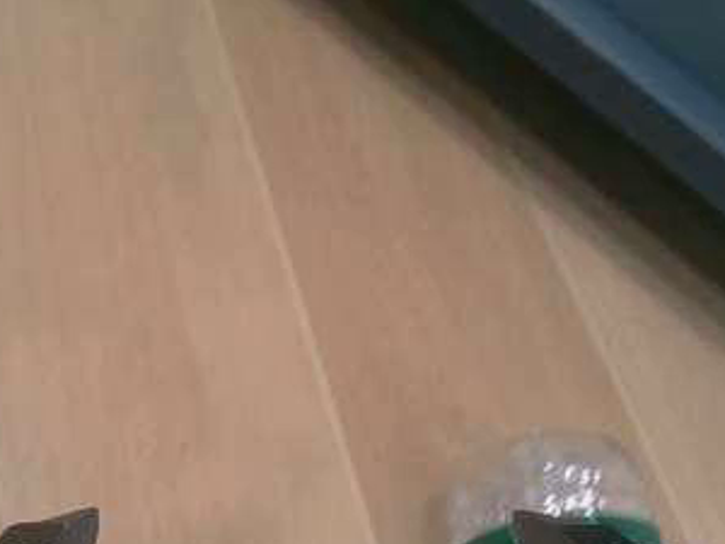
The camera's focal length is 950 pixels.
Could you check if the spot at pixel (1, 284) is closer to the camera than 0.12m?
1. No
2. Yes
1
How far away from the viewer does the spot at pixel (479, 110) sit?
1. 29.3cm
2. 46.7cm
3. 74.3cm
2
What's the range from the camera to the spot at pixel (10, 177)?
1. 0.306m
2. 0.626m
1
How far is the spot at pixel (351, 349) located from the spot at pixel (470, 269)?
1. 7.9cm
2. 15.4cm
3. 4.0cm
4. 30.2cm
1
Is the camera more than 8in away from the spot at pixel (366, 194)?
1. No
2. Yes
2
